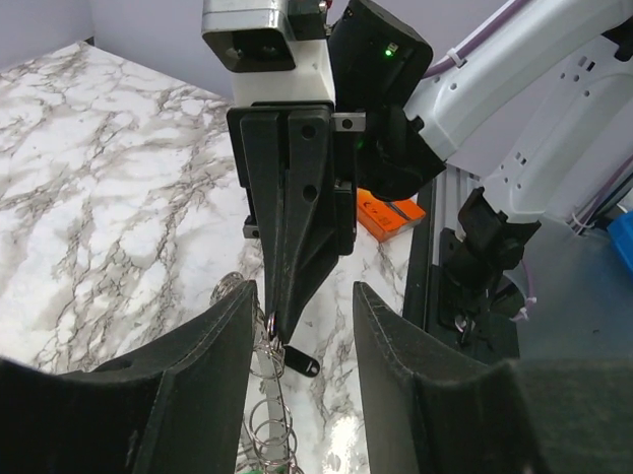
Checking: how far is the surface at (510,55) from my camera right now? I'd estimate 12.1 in.
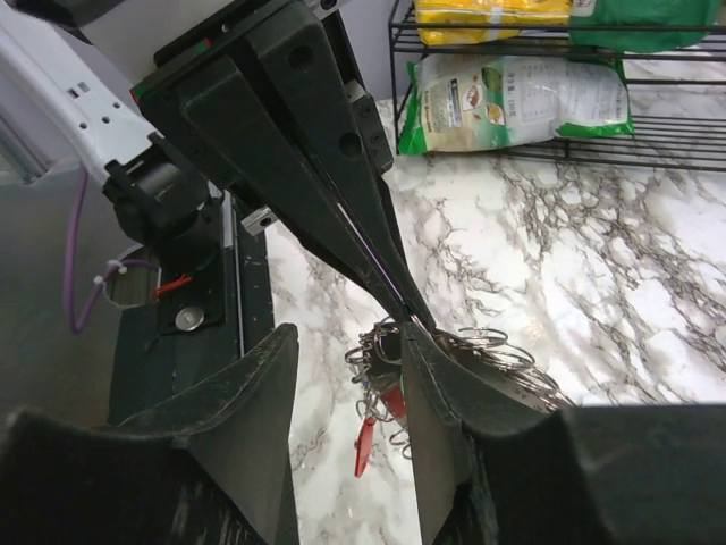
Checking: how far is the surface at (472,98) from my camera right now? I'd estimate 20.1 in.
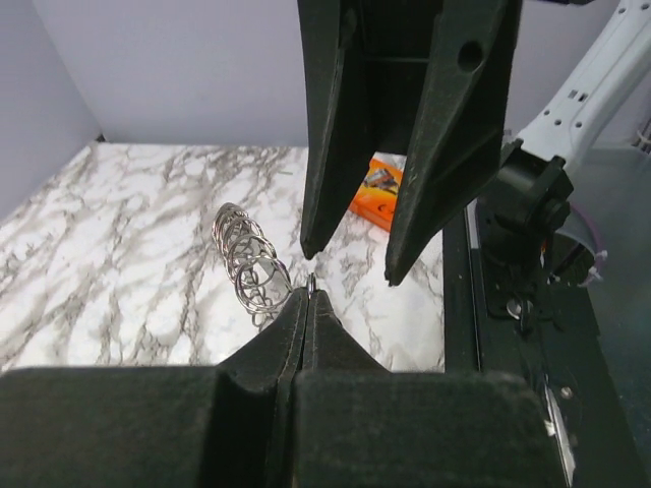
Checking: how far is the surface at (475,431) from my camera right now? I'd estimate 1.2 in.
